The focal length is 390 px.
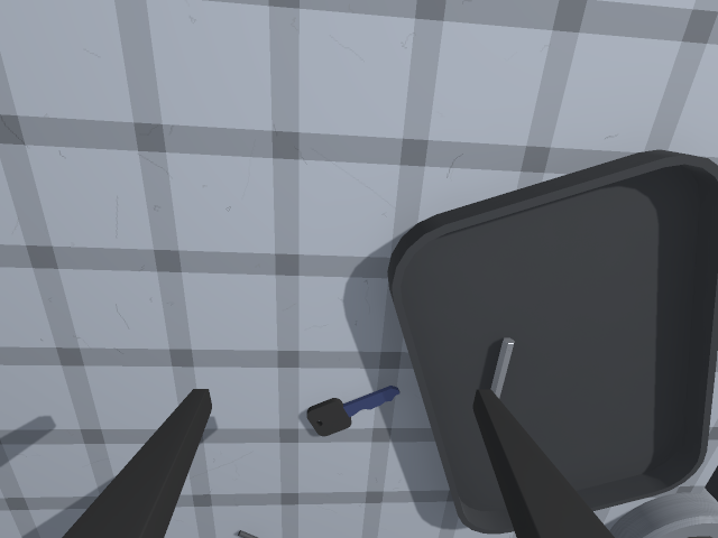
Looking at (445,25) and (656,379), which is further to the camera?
(656,379)

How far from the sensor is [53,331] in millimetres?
196

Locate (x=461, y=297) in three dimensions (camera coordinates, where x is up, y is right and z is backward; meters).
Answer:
(-0.015, 0.052, -0.200)

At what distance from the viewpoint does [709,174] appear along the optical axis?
0.17 metres

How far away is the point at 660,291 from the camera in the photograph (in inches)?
8.14

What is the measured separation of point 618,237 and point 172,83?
8.33 inches

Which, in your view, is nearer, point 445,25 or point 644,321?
point 445,25

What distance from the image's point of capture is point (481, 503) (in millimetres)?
267

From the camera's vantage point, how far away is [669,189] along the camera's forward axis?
0.604 ft

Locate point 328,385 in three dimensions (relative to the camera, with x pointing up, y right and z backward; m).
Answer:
(-0.065, -0.017, -0.221)

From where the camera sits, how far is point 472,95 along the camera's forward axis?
0.540ft

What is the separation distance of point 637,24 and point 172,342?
253mm

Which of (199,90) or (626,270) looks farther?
(626,270)

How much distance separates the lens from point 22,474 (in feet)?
0.77

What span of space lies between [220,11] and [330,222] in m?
0.09

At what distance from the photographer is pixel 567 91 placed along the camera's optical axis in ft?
0.55

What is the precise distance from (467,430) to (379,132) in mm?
180

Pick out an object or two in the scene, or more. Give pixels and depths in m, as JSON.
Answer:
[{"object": "key", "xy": [341, 413], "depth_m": 0.225}, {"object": "tray", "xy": [574, 326], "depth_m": 0.212}]
